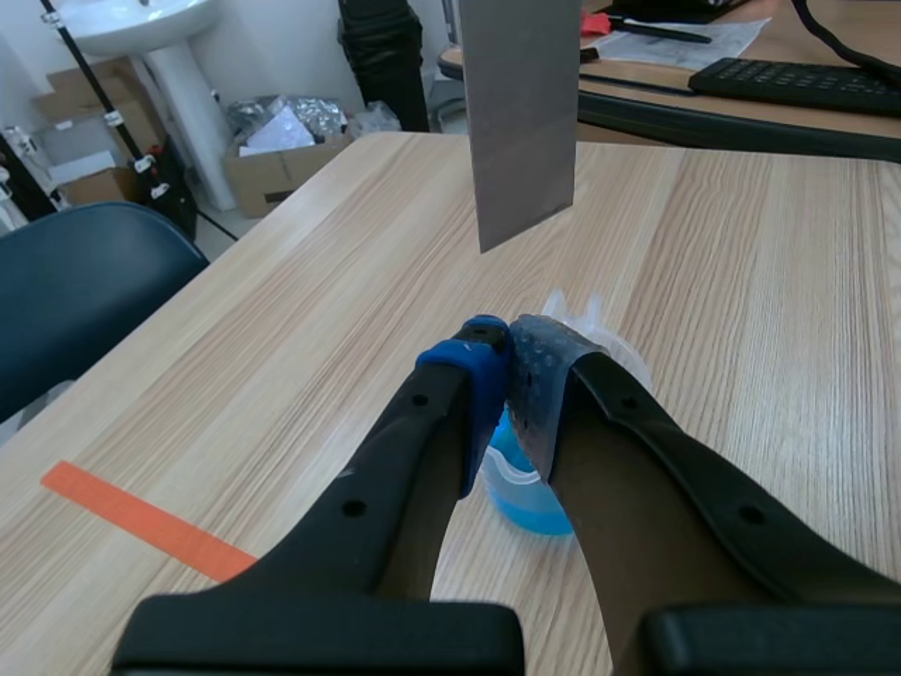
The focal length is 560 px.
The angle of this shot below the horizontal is 43°.
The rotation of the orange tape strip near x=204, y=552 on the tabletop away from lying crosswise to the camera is 26°.
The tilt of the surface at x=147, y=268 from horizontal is 53°.
